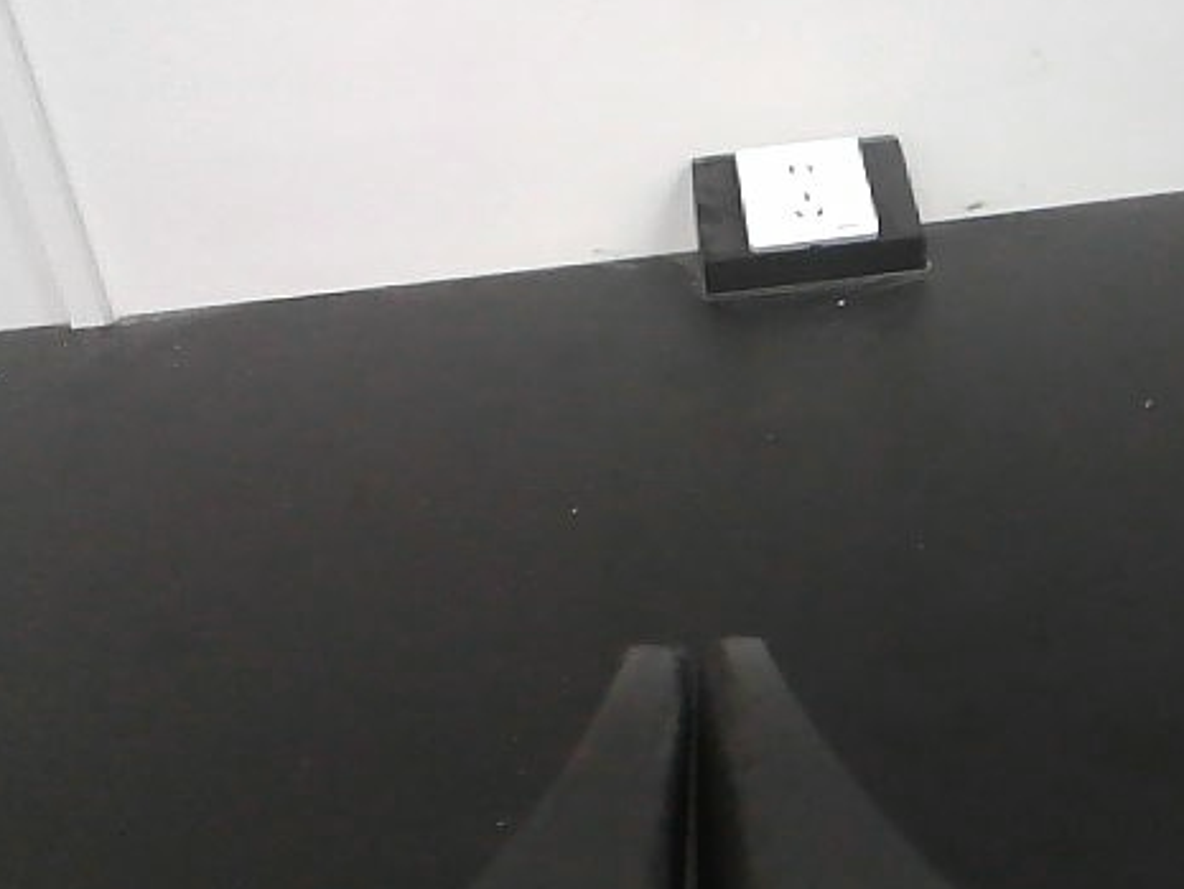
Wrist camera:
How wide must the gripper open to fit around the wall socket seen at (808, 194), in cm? 8.6
